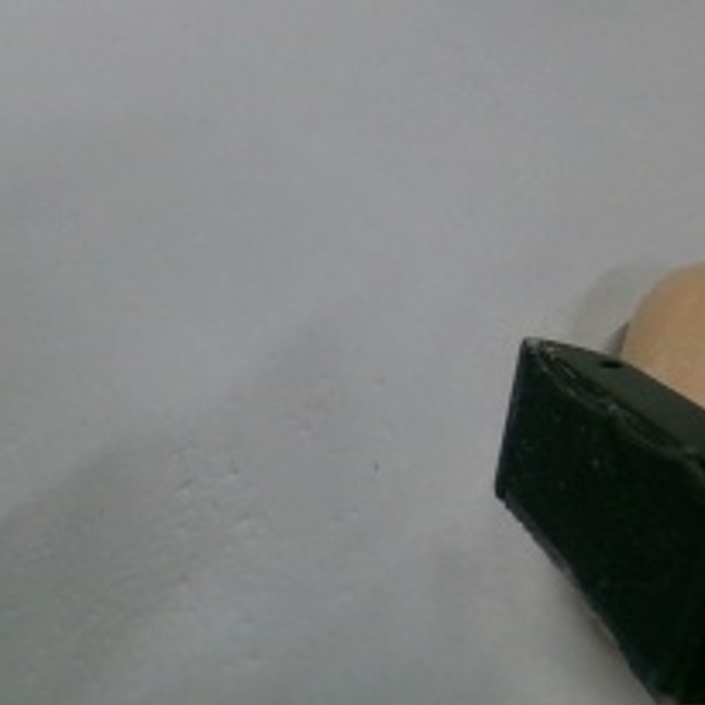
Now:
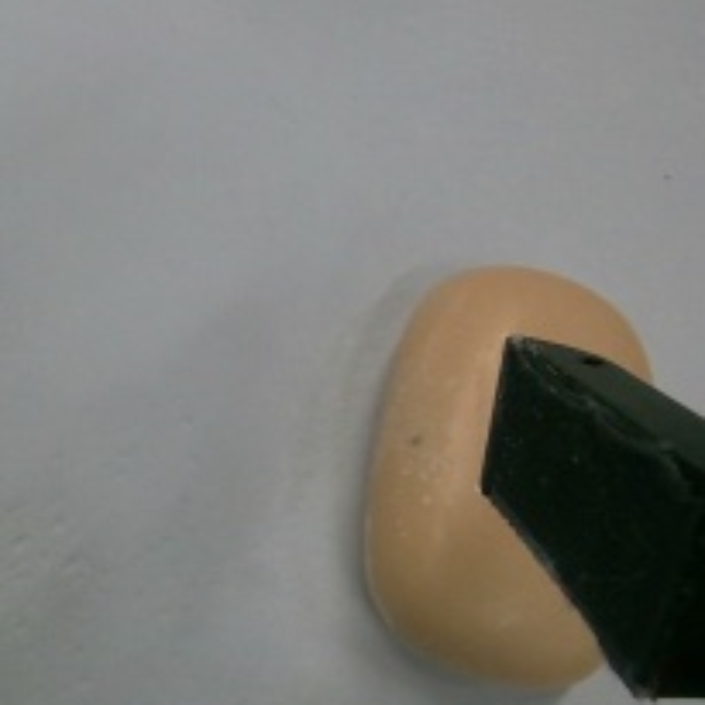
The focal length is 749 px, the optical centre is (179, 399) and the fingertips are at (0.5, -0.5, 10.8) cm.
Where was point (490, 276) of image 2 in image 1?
out of view
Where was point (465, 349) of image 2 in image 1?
[704, 344]
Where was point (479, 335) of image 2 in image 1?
out of view
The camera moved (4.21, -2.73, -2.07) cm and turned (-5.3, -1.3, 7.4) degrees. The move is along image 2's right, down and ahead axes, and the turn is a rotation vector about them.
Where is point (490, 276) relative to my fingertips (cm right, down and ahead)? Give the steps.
Same point in image 1: out of view, so can't triangulate
Estimated depth: about 17.2 cm
Right of the camera = (x - centre x) * depth / focal length = (490 - 179) * 17.2 / 749 = 7.1 cm
Down from the camera = (y - centre y) * depth / focal length = (276 - 399) * 17.2 / 749 = -2.8 cm
Offset = (right, down, depth) - fingertips = (7.1, -2.8, 17.2) - (0.5, -0.5, 10.8) = (6.6, -2.3, 6.4) cm
Between the fingers? no
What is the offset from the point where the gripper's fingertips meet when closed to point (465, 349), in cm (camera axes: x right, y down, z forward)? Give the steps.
Same point in image 1: (704, 344)
Lens distortion: small
Without the rotation = (704, 344) rotated by (5.3, 1.3, -7.4) degrees = (722, 201)
Shift in x = 722 - 465 = 257 px
Pixels from centre = 722 - 179 = 543 px
Depth = (focal length * move right - pixels from centre * move ahead) / shift = (749 * 4.21 - 543 * (-2.07)) / 257 = (3153.29 - (-1124.01)) / 257 = 4277.3 / 257 = 16.6 cm
Right of the camera = (x - centre x) * depth / focal length = (465 - 179) * 16.6 / 749 = 6.3 cm
Down from the camera = (y - centre y) * depth / focal length = (349 - 399) * 16.6 / 749 = -1.1 cm
Offset = (right, down, depth) - fingertips = (6.3, -1.1, 16.6) - (0.5, -0.5, 10.8) = (5.8, -0.6, 5.8) cm
Between the fingers? no
